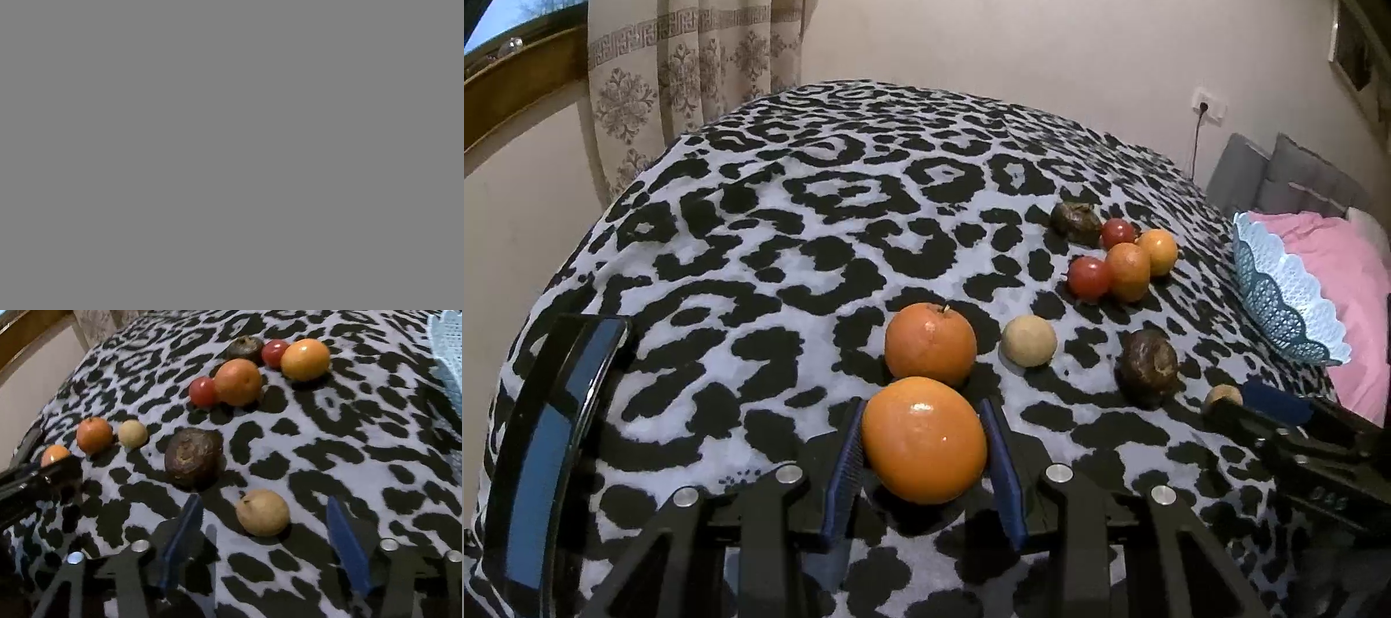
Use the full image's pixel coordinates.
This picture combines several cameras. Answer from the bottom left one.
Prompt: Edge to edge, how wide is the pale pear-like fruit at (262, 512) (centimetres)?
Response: 2.6 centimetres.

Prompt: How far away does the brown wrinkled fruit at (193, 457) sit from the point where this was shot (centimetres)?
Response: 14.8 centimetres.

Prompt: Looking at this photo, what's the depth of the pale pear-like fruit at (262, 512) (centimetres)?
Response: 11.7 centimetres.

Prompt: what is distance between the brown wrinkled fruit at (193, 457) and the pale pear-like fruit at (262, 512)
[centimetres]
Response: 6.0 centimetres.

